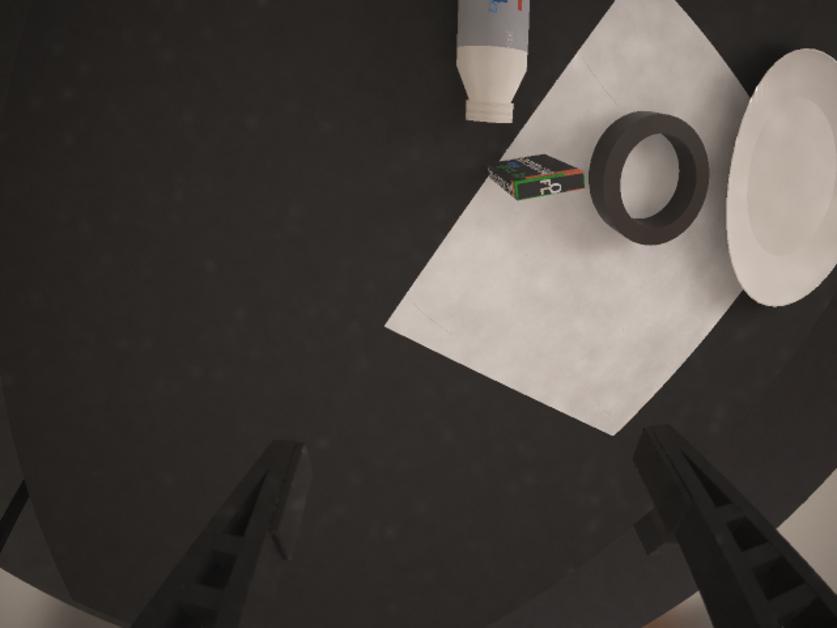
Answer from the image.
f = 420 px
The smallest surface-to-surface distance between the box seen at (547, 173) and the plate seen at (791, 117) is 16.5 cm.
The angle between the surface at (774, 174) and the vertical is 90°.
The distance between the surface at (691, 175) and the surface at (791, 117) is 16.6 cm.
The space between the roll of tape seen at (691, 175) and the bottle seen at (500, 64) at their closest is 7.7 cm.
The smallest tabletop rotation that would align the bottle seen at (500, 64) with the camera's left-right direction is 89°.
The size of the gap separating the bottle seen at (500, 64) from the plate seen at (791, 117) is 19.5 cm.
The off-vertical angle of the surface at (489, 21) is 70°.
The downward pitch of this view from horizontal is 60°.
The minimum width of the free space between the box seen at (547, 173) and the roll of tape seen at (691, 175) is 3.6 cm.
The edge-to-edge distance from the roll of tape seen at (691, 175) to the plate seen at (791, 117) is 2.3 cm.
